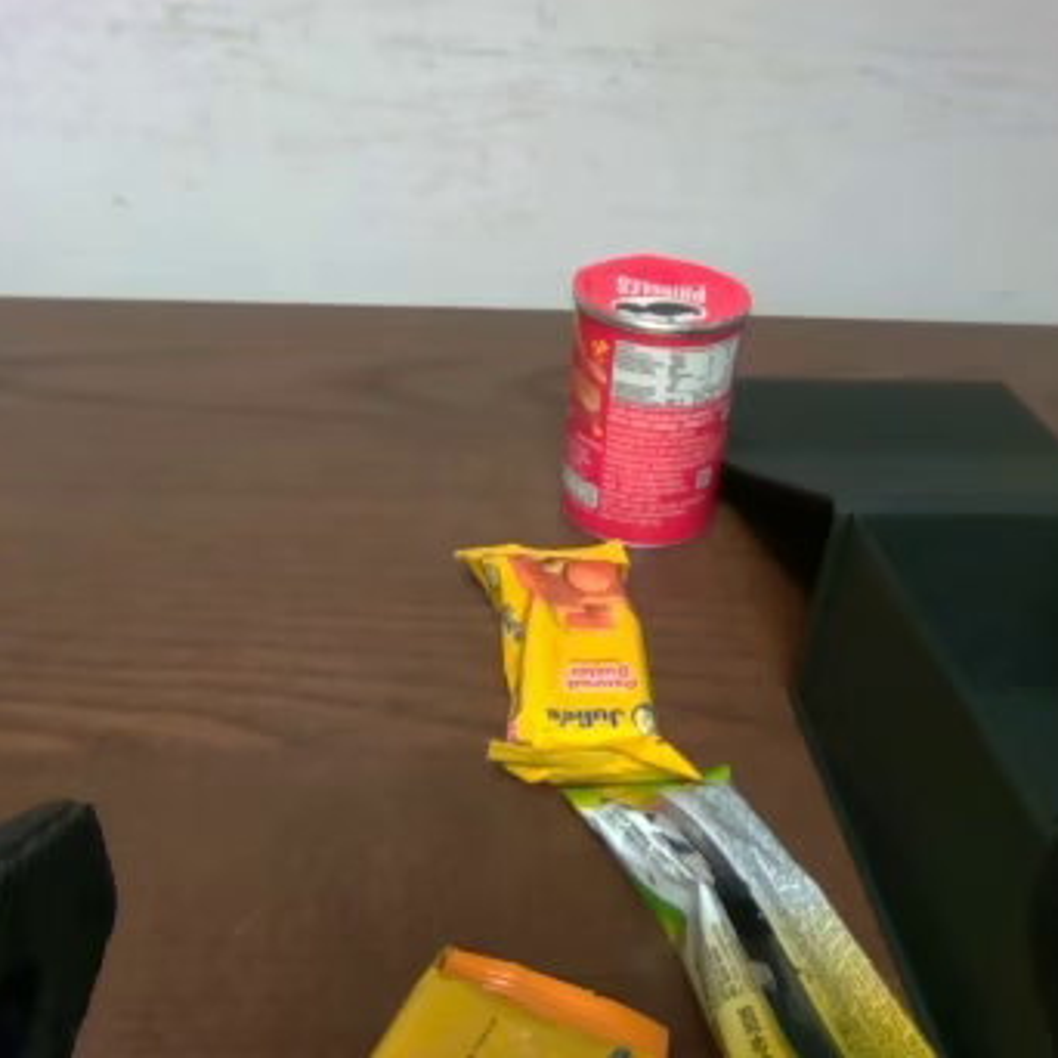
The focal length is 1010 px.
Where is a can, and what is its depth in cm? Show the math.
Position in the image: (663, 310)
Edge pixels: (571, 387), (724, 413)
Span in pixels = sqrt((724 - 571)^2 + (413 - 387)^2) = 155 px
Real span: about 6.1 cm
Distance = focal length * real span / span in pixels = 1010 * 6.1 / 155 = 39.7 cm
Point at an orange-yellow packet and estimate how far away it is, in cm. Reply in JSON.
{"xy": [573, 645], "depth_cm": 32.3}
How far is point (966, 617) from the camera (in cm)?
33.7
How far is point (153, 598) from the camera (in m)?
0.37
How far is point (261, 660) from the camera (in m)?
0.35
